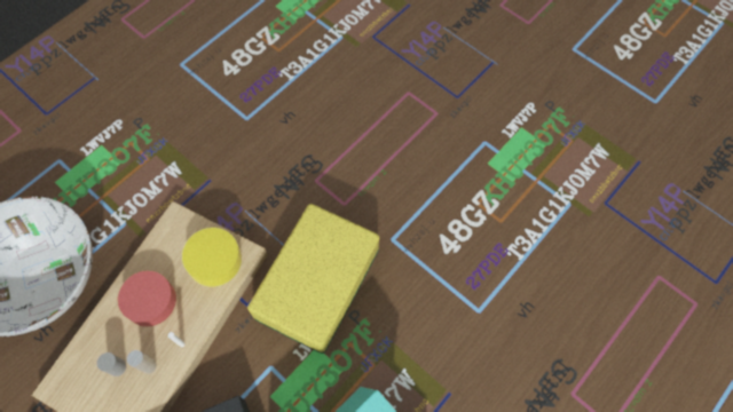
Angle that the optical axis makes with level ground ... 65 deg
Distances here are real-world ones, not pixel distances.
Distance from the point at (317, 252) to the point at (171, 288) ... 0.123m
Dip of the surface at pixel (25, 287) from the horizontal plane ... 0 deg
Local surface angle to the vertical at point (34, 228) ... 41 deg
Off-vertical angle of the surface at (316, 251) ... 90 deg
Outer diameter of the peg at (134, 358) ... 0.012m
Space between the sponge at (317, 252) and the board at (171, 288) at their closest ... 0.018m
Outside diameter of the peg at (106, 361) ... 0.014m
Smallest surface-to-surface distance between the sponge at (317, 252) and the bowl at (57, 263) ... 0.132m
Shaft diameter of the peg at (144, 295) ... 0.042m
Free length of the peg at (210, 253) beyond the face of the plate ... 0.018m
